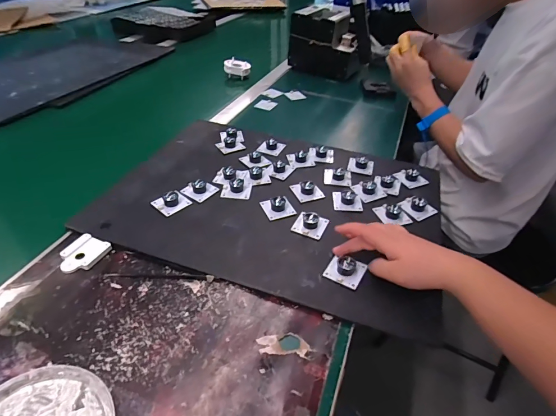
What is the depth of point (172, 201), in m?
0.497
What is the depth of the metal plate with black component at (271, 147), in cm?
64.6
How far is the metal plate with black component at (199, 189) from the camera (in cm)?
53.3
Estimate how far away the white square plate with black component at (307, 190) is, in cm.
54.6
